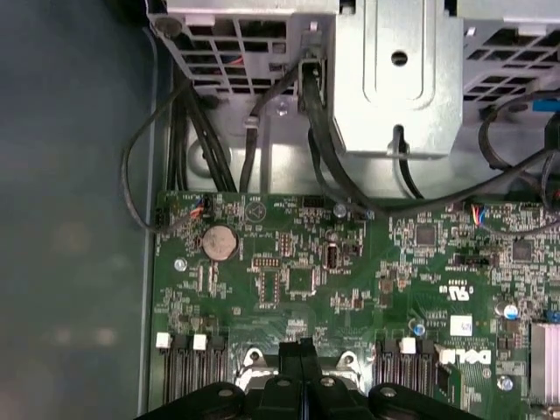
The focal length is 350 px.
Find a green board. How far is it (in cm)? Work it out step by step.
Location: (353, 282)
Edge pixels: (153, 299), (544, 311)
Size in the image = √((544 − 153)² + (311 − 299)²) = 391 px
True size ≈ 23.4 cm
Depth = focal length × true size / size in the image = 350 × 23.4 / 391 = 20.9 cm
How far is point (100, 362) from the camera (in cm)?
15.5
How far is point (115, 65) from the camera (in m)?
0.16
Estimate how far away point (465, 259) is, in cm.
20.4
